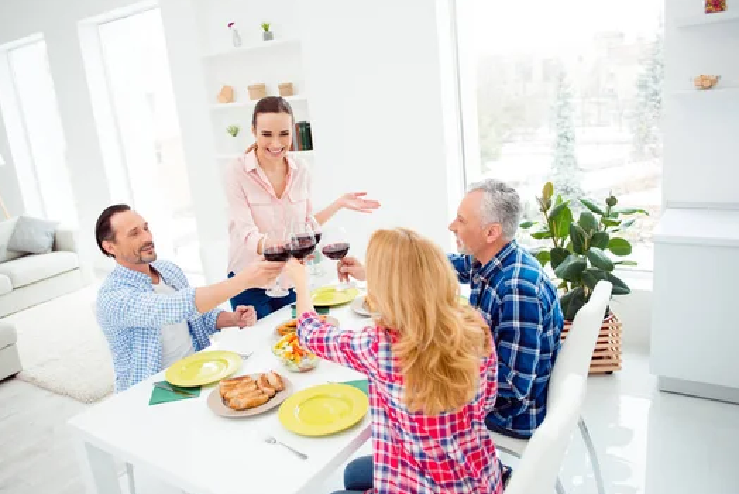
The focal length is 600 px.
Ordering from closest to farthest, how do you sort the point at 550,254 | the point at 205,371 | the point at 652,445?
1. the point at 205,371
2. the point at 652,445
3. the point at 550,254

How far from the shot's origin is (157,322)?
1844mm

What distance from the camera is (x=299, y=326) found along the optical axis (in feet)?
5.04

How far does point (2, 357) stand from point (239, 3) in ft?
9.49

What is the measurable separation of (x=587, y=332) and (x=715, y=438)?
3.99ft

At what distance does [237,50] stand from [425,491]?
144 inches

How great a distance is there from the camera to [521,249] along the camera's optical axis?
5.60 ft

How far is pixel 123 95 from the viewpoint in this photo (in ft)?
18.4

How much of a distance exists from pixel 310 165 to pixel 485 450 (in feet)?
10.9

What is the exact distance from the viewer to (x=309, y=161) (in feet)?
14.4

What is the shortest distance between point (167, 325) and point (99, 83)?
14.1 feet

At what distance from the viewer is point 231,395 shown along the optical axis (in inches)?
59.4

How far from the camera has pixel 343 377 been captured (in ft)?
5.40

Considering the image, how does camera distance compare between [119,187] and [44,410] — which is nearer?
[44,410]

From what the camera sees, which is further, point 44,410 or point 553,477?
point 44,410

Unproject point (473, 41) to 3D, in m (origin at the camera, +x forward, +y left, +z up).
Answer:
(3.75, -0.65, 1.28)

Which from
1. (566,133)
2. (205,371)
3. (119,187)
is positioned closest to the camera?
(205,371)

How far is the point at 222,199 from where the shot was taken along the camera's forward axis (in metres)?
4.73

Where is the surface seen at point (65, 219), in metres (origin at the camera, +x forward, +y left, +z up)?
(6.86, 3.55, 0.32)

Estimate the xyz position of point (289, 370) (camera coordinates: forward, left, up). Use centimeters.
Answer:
(170, 23, -35)

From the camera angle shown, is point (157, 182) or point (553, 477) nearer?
point (553, 477)

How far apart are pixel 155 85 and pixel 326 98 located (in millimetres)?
2225

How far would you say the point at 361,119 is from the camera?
3877mm
